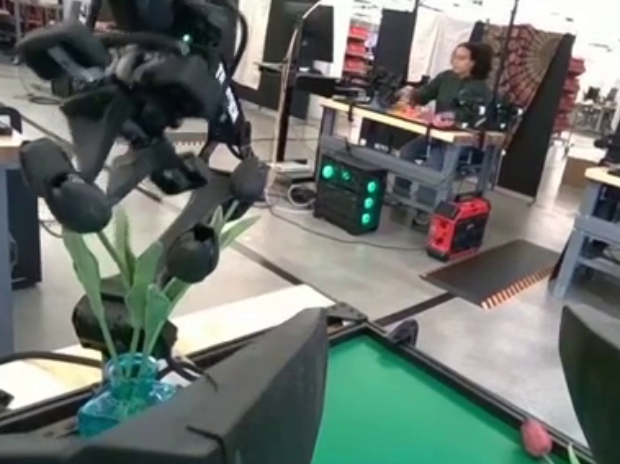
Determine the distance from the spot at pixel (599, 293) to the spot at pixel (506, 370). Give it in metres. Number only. 1.32
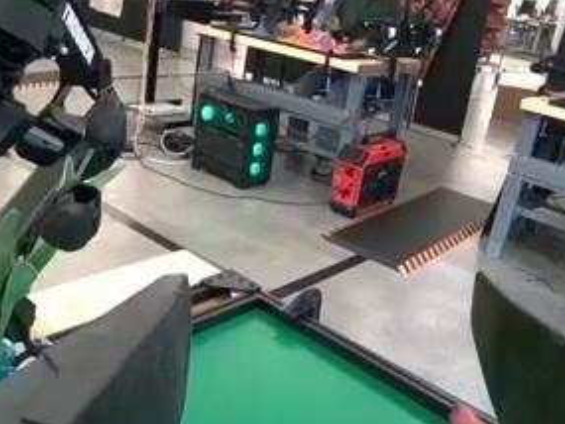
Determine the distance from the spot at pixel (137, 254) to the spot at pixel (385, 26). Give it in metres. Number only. 2.02
